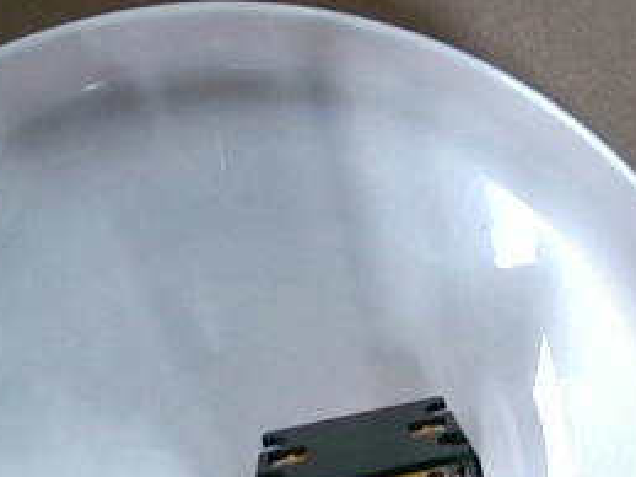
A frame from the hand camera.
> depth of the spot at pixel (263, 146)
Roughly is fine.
0.17 metres
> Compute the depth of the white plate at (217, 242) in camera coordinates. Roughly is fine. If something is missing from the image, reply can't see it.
0.17 metres
